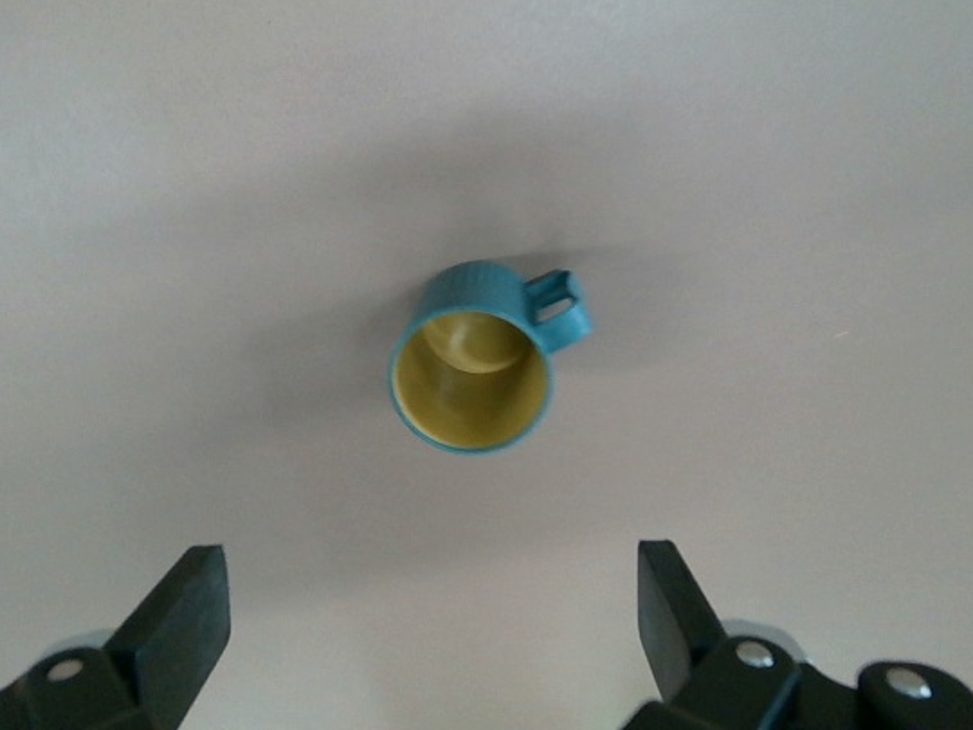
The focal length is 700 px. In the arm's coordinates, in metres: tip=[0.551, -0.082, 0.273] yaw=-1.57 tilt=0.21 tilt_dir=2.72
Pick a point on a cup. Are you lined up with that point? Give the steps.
Cup: at (476, 366)
Going straight down, the gripper lands at: (490, 290)
Offset right in the image ≈ -0.014 m
Offset up in the image ≈ -0.071 m
Image right, in the arm's axes = (cos(yaw), sin(yaw)) = (cos(-1.57), sin(-1.57)) = (0.001, -1.000)
Image up, in the arm's axes = (-sin(yaw), cos(yaw)) = (1.000, 0.001)
Move = offset right · image right + offset up · image up = -0.014 · (0.001, -1.000) + (-0.071) · (1.000, 0.001) = (-0.071, 0.014) m
New position = tip + move = (0.551, -0.082) + (-0.071, 0.014) = (0.480, -0.068) m
Distance to move = √((-0.071)² + 0.014²) = 0.072 m
Lined up (within 0.02 m)? 0.072 ≥ 0.02, so no
